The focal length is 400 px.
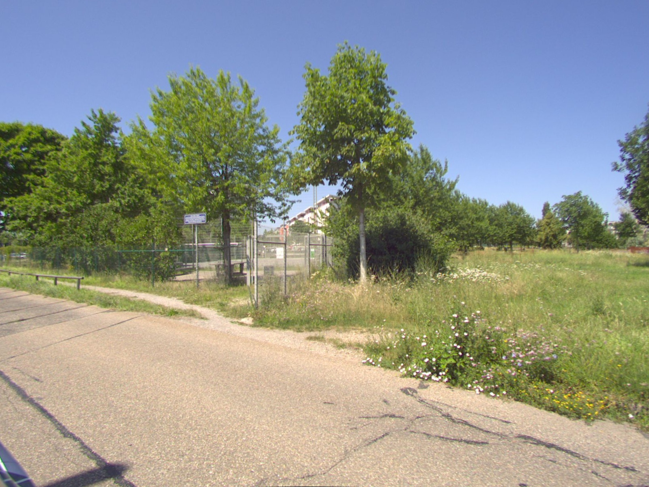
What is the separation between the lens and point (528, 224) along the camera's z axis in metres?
73.1

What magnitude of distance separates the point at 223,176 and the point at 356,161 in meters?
9.09

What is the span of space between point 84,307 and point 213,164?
1066cm

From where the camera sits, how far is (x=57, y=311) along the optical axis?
1001 cm

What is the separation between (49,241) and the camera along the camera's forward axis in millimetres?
33436

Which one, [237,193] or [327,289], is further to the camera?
[237,193]

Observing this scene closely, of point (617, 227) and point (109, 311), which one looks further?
point (617, 227)

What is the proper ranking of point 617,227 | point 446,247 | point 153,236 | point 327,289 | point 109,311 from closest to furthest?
point 327,289
point 109,311
point 446,247
point 153,236
point 617,227

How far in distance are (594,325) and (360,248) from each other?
24.5 feet

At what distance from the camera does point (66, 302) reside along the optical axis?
1173 centimetres

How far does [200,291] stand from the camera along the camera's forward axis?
13.6m

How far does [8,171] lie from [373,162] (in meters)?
40.4

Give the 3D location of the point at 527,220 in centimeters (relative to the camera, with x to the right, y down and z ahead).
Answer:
(3559, -395, 7213)

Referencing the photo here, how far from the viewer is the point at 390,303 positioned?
8.43 m

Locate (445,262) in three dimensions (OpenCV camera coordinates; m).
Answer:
(3.95, 0.59, 13.33)

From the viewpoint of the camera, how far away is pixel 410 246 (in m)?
13.3

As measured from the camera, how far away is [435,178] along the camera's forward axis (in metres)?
29.5

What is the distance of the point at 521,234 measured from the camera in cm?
7220

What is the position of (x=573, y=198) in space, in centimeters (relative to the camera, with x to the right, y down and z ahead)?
(2894, -507, 4799)

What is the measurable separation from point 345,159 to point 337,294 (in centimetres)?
366

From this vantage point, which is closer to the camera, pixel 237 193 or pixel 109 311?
pixel 109 311

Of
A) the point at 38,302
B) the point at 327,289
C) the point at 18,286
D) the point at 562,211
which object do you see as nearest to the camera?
the point at 327,289

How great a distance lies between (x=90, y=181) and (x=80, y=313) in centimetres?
2332
